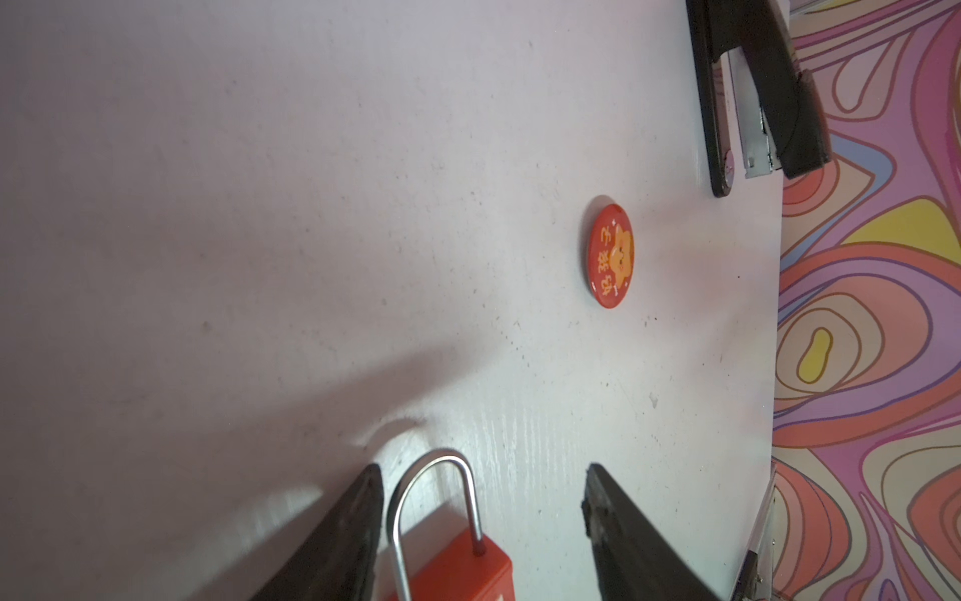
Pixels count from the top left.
Question: If depth keying removed only the more distant of the lock and the round red badge, would the round red badge stay in the picture?
A: no
B: yes
Answer: A

Question: If a robot asked for the item further left, in the camera's view, chose wrongly, which did it take, the black stapler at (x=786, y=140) or the round red badge?
A: the round red badge
B: the black stapler
Answer: B

Question: Which of the black stapler or the round red badge would come nearer the other if slid leftward in the camera's view?
A: the black stapler
B: the round red badge
Answer: A

Question: Scanning the photo from top to bottom, do you reach the lock before the round red badge?
A: no
B: yes
Answer: A

